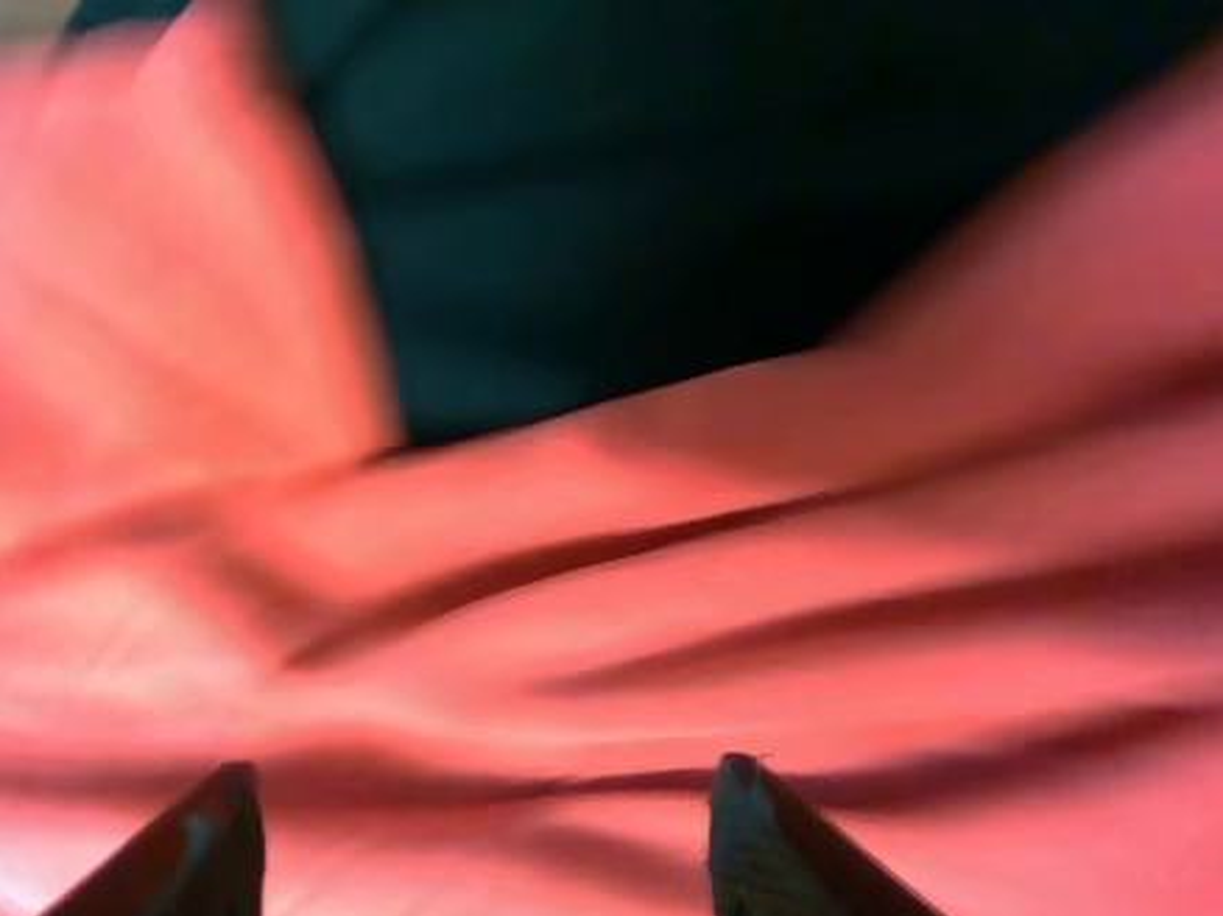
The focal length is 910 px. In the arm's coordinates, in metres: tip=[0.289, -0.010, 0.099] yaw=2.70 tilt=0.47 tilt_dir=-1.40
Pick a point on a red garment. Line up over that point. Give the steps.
Red garment: at (956, 559)
Going straight down, the gripper lands at: (619, 639)
Gap right in the picture ≈ 0.065 m
Gap up in the picture ≈ 0.020 m
Picture right, in the arm's axes = (cos(yaw), sin(yaw)) = (cos(2.70), sin(2.70)) = (-0.904, 0.427)
Picture up, in the arm's axes = (-sin(yaw), cos(yaw)) = (-0.427, -0.904)
Move = gap right · picture right + gap up · picture up = 0.065 · (-0.904, 0.427) + 0.020 · (-0.427, -0.904) = (-0.067, 0.010) m
Target = tip + move = (0.289, -0.010) + (-0.067, 0.010) = (0.222, 0.000) m
Length of the move = √((-0.067)² + 0.010²) = 0.068 m
Lined up already (within 0.02 m)? 0.068 ≥ 0.02, so no
